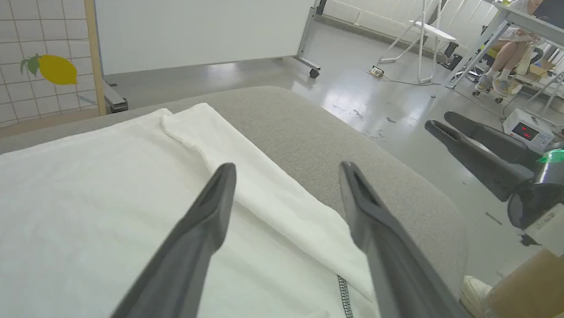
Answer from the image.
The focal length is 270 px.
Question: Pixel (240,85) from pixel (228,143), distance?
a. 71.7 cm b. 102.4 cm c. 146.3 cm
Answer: b. 102.4 cm

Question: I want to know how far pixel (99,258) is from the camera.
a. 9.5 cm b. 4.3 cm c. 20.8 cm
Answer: c. 20.8 cm

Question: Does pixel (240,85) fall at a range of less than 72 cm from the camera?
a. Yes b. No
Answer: b. No

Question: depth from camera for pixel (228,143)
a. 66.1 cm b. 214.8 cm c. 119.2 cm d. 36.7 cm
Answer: d. 36.7 cm

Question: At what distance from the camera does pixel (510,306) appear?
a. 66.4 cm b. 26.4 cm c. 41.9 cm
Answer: a. 66.4 cm

